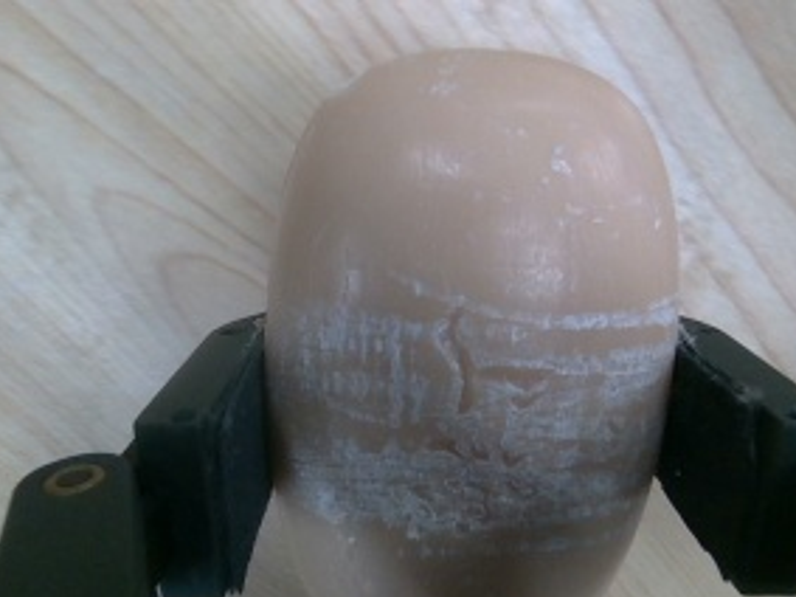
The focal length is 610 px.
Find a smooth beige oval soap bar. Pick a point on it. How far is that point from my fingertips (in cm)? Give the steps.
Where the fingertips would meet: pixel (474, 373), depth: about 11.2 cm
Smooth beige oval soap bar: pixel (471, 316), depth: about 6.4 cm
Forward = object depth - fingertip depth = 6.4 - 11.2 = -4.8 cm
Right of the fingertips: about -0.4 cm
Down from the fingertips: about -0.9 cm
Straight-line distance = sqrt(forward^2 + right^2 + down^2) = sqrt((-4.8)^2 + (-0.4)^2 + (-0.9)^2) = 4.9 cm
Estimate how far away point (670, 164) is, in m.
0.110
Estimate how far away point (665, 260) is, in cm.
7.3
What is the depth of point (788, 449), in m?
0.066
